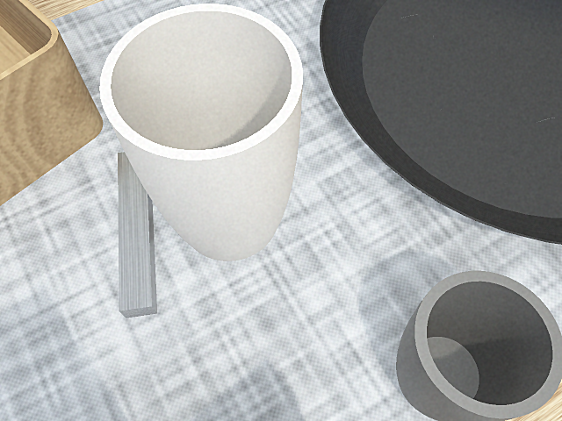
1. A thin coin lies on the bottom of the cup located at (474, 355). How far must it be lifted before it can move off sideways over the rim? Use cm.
6.6
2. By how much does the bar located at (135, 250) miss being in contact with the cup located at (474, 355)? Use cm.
12.1
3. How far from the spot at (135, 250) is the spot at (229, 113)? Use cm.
8.7
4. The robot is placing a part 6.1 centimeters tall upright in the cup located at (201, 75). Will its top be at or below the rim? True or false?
True
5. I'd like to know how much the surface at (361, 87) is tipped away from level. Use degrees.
34
